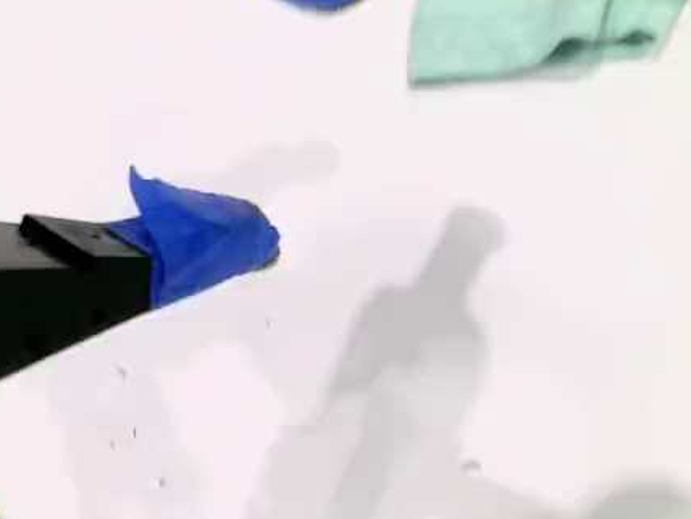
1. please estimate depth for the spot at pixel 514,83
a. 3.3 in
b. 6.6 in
b.
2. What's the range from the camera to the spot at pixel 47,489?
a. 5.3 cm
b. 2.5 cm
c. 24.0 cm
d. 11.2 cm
c.
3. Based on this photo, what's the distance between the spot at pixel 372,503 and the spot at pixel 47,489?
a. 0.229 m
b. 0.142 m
b.
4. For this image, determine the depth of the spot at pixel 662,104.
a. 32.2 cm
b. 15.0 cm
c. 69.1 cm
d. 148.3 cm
b.
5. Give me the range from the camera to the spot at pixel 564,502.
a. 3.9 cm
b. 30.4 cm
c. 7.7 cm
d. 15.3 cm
d.
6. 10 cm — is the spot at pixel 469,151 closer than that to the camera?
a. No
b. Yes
a.
